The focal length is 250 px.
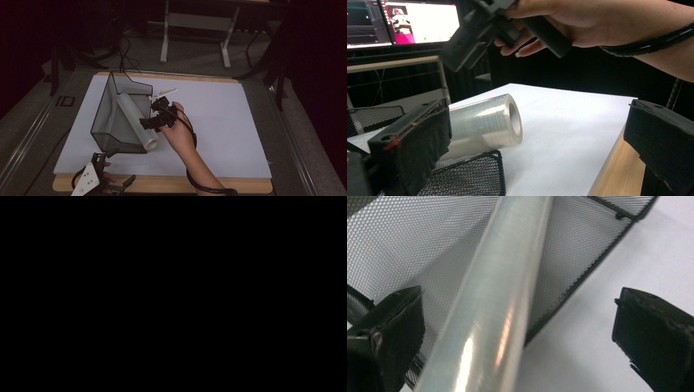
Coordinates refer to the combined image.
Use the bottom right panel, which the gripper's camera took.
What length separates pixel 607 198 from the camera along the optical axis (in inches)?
12.67

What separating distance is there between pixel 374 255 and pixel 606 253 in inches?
10.74

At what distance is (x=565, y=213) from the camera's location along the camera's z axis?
0.330 m

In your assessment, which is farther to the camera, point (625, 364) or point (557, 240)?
point (557, 240)

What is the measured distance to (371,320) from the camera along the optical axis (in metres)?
0.065

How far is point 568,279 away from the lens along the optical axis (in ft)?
0.953

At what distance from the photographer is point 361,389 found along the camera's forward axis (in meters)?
0.064

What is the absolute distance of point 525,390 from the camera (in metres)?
0.242

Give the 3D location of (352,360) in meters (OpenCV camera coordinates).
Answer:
(-0.044, 0.017, 0.060)

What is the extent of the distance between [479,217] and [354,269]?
0.575 feet

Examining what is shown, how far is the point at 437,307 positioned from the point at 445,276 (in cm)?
4.2

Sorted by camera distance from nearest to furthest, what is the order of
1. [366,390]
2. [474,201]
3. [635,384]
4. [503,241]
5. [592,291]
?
[366,390], [503,241], [635,384], [592,291], [474,201]

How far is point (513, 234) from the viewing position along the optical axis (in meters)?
0.204

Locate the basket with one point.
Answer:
[369, 222]

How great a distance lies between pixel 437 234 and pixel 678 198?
317 millimetres

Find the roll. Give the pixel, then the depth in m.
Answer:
(503, 283), 0.172 m

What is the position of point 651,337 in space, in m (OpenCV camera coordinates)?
(0.038, 0.013, 0.077)

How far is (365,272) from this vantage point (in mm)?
294

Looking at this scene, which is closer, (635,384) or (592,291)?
(635,384)
